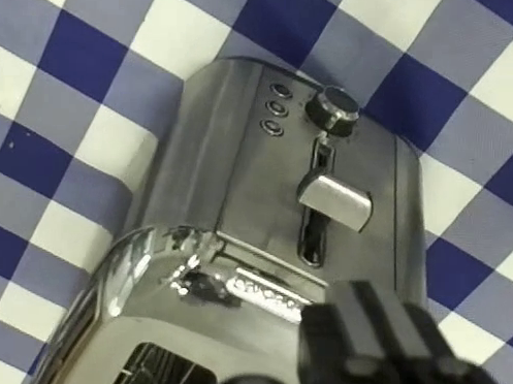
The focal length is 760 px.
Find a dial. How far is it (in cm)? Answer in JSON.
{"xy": [334, 112], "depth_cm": 37.5}
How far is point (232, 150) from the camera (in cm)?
33.4
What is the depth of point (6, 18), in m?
0.436
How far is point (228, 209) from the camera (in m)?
0.301
